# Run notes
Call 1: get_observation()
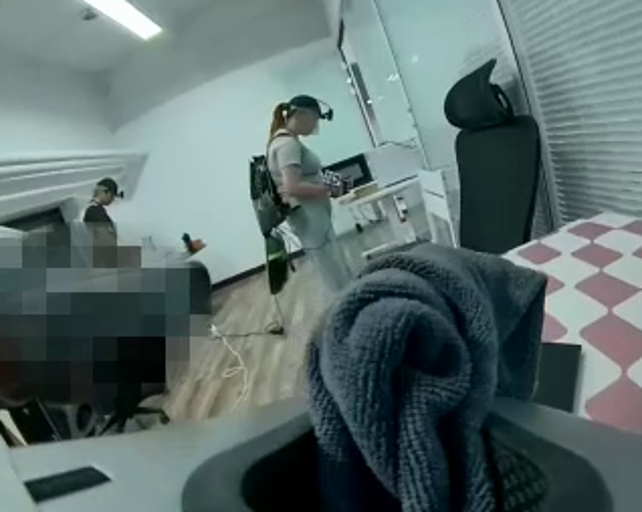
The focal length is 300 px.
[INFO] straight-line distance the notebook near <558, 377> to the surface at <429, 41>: 1.400 metres
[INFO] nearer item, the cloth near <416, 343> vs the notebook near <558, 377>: the cloth
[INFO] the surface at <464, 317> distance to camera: 0.080 metres
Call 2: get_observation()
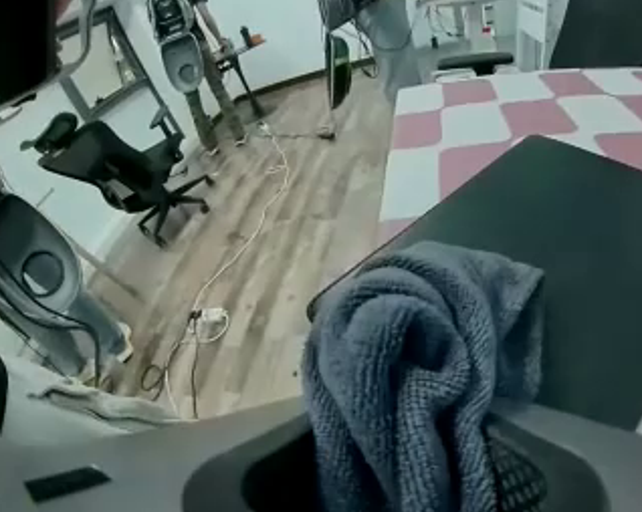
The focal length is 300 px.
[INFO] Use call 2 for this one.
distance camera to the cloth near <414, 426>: 0.071 metres
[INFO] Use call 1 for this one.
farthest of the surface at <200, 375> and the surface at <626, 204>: the surface at <200, 375>
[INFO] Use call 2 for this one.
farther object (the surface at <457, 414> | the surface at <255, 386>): the surface at <255, 386>
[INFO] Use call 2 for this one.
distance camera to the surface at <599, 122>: 0.192 metres
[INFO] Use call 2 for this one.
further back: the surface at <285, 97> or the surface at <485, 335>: the surface at <285, 97>
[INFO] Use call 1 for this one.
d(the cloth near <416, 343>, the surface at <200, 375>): 2.522 metres
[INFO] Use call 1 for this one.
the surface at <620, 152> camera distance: 0.428 metres
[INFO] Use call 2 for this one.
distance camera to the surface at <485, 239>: 0.149 metres
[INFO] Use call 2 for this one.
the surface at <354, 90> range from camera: 2.763 metres
